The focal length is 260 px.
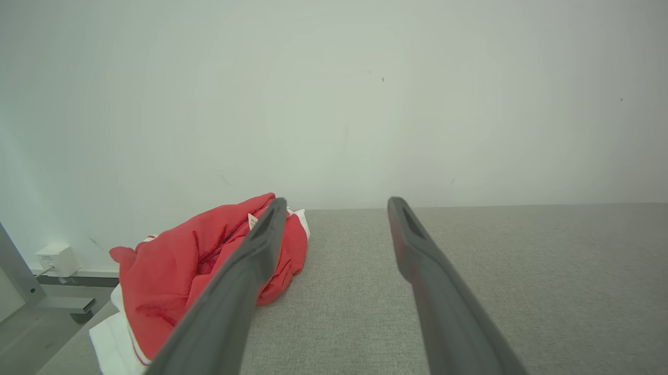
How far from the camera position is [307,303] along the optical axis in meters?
0.28

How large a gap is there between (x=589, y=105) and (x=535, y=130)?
13.3 cm

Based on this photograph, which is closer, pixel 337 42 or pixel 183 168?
pixel 337 42

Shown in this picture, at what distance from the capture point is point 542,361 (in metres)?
0.21

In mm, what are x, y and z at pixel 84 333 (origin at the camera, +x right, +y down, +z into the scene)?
(-295, 158, 275)

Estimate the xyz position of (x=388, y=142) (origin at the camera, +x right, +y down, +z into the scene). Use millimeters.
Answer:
(127, -139, 612)

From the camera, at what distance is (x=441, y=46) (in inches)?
21.00

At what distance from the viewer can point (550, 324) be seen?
0.24m

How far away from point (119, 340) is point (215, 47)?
0.58 m

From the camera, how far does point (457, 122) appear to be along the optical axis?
0.59m

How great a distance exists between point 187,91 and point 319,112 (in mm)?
319

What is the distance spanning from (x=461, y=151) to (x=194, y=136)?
0.66 metres

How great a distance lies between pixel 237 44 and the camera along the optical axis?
54.8 centimetres

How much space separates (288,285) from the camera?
0.31m

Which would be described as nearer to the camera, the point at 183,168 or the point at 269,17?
the point at 269,17

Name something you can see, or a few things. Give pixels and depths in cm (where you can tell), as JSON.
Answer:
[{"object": "small white box", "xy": [56, 258]}, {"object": "garment", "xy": [172, 270], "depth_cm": 24.1}]

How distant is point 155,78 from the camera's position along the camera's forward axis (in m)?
0.58

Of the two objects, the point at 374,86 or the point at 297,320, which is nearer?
the point at 297,320
